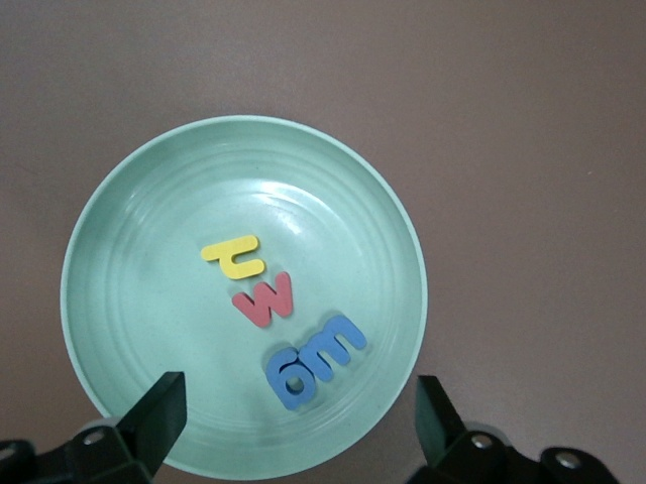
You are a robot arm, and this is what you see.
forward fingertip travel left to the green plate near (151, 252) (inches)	2.8
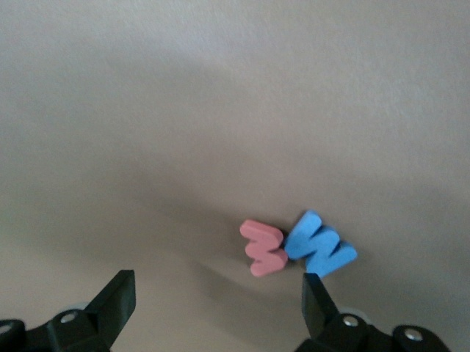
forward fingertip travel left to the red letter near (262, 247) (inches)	0.4
